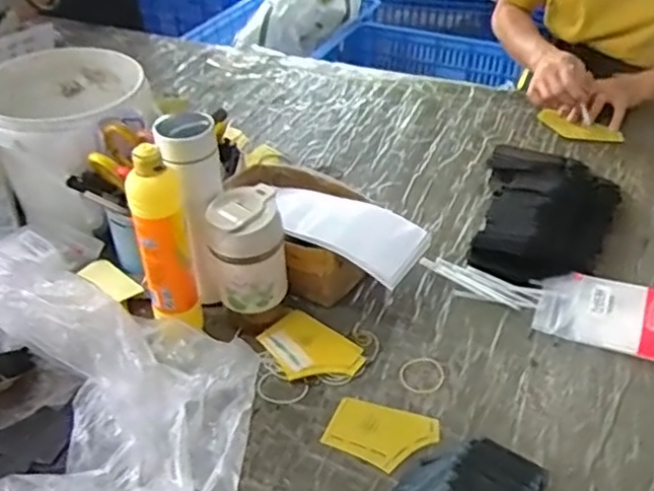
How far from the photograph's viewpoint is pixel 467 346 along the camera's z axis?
2.472 feet

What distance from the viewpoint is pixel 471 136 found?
1.11 m

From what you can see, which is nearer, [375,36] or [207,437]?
[207,437]

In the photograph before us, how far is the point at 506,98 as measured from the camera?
1196 mm

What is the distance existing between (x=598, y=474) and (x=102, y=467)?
0.46 metres

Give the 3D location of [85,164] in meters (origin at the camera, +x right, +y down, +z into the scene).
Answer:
(-0.278, -0.092, 0.771)

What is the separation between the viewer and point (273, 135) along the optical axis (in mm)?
1130

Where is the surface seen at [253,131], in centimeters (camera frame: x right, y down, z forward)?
(-12.3, -19.1, 113.2)

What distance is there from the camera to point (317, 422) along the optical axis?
67.7 cm

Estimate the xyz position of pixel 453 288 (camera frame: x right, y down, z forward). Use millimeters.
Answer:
(157, 54, 831)

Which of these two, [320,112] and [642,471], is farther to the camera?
[320,112]

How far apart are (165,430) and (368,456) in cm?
19.6

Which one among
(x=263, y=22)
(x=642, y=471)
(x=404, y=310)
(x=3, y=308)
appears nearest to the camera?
(x=3, y=308)

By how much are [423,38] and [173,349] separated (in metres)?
1.45

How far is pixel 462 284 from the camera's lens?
2.748 ft

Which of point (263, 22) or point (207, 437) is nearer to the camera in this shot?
point (207, 437)

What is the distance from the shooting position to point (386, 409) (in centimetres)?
68.6

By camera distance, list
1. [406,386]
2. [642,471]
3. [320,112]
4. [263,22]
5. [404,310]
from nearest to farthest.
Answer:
[642,471], [406,386], [404,310], [320,112], [263,22]

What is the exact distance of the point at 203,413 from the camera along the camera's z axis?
0.60m

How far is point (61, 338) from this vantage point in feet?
1.80

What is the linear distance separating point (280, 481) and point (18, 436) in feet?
0.87

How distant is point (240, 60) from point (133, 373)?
2.939ft

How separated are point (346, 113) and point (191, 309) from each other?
1.836 feet
